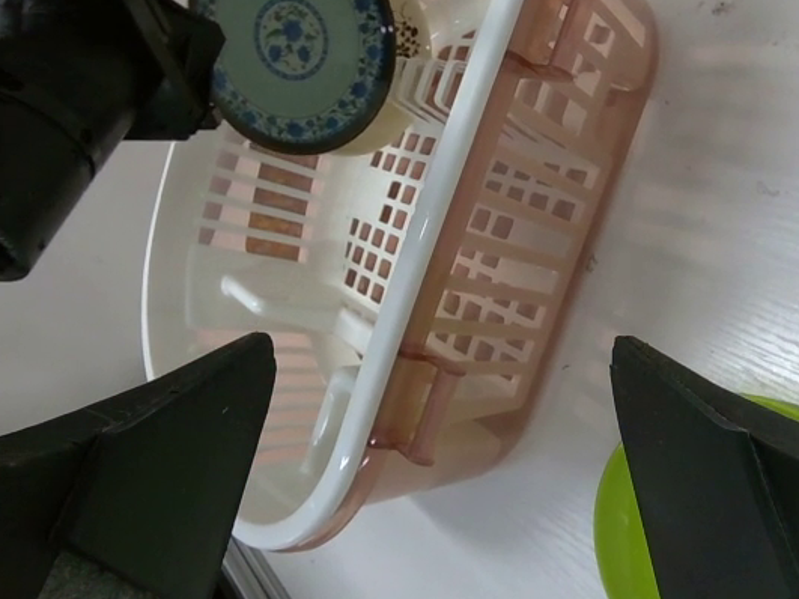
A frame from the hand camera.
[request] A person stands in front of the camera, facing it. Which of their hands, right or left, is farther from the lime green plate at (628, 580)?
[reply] right
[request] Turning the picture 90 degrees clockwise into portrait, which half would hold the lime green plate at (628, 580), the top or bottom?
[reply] bottom
